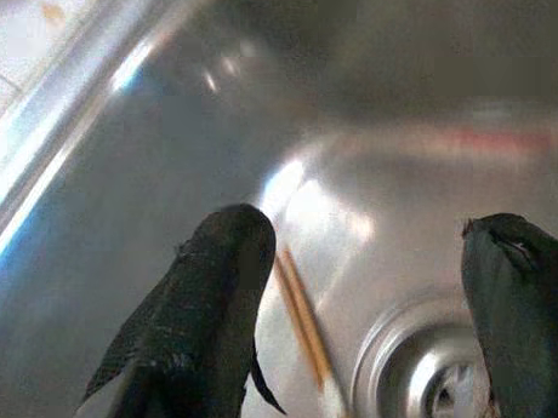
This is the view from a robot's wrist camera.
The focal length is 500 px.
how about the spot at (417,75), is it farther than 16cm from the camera Yep.
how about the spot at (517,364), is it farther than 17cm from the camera Nope.
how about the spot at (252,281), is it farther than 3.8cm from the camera Yep.
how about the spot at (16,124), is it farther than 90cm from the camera Nope.
